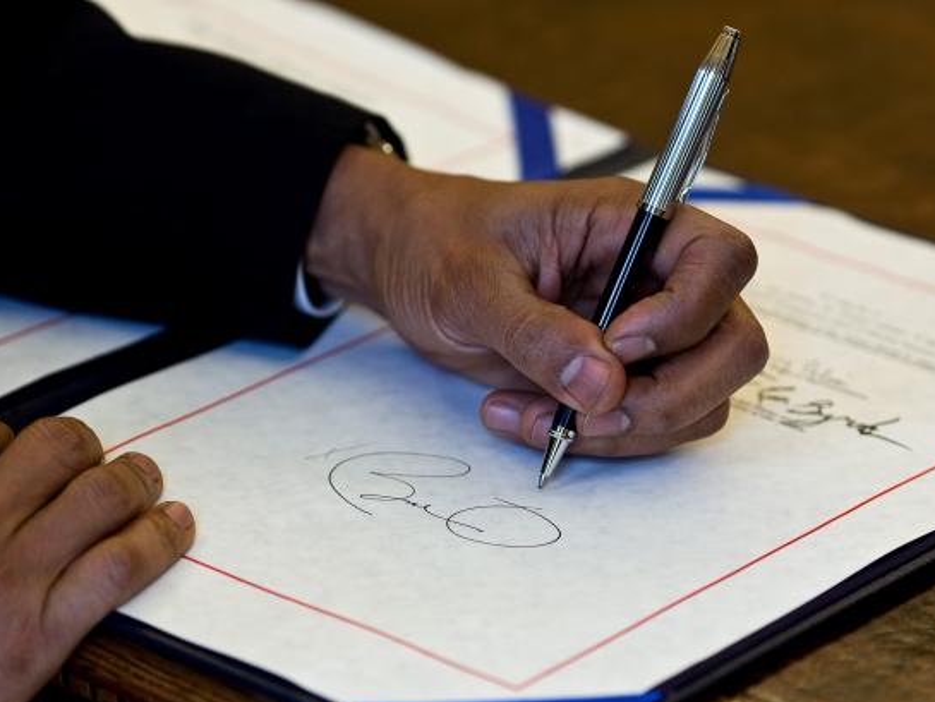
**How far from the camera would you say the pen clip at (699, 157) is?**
About 77.1 centimetres from the camera.

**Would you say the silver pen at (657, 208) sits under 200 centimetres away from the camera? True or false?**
true

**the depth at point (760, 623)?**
That's 68.7 centimetres.

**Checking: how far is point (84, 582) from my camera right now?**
68.4 centimetres or so.

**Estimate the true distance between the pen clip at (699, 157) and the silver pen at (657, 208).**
2.0 centimetres or so.

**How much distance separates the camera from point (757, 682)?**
I'd estimate 67.5 centimetres.

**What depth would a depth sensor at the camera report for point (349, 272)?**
Maybe 84.7 centimetres.

